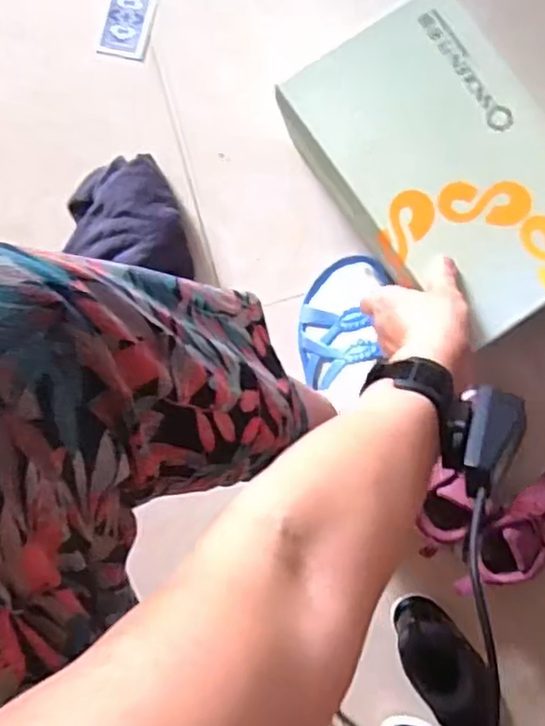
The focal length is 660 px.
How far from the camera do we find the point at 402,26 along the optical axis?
584mm

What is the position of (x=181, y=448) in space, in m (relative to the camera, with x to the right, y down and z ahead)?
(-0.052, 0.049, 0.382)

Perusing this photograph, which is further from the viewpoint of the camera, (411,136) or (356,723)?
(356,723)

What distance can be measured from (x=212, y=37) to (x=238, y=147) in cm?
13.2

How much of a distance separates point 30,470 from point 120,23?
24.70 inches

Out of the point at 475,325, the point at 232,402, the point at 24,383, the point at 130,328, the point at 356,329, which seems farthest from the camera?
the point at 356,329

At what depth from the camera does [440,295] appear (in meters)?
0.508

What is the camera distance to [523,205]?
566 millimetres

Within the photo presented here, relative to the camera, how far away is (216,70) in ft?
2.389

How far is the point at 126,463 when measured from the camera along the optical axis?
33.5cm

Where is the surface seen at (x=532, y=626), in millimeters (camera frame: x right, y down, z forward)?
(266, 269, 677)

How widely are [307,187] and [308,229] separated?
4.6 centimetres

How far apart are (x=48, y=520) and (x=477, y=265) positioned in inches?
16.28

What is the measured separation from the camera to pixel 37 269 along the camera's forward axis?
296mm

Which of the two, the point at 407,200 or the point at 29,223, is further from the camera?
the point at 29,223

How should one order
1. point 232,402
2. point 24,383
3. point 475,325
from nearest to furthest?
point 24,383 → point 232,402 → point 475,325

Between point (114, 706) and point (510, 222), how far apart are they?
1.668 ft

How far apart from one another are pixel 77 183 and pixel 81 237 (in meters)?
0.062

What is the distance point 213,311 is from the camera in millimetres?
457

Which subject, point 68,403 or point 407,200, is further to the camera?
point 407,200

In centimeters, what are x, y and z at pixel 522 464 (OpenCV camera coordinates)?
(25.9, 10.5, 68.2)

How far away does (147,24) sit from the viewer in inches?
29.18

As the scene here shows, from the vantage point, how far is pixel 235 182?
0.725m
